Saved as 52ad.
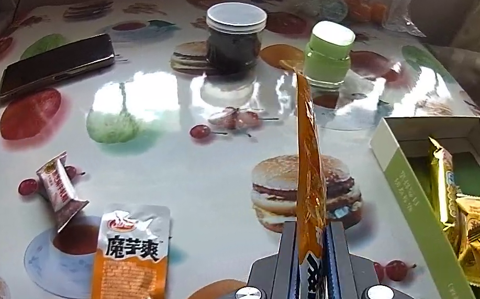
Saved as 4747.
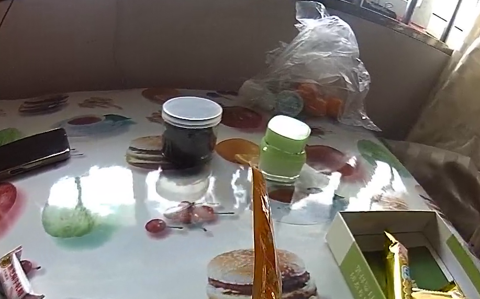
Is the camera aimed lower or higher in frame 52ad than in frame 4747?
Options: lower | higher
lower
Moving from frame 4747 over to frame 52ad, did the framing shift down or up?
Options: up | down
down
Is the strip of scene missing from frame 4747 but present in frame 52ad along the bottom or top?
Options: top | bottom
bottom
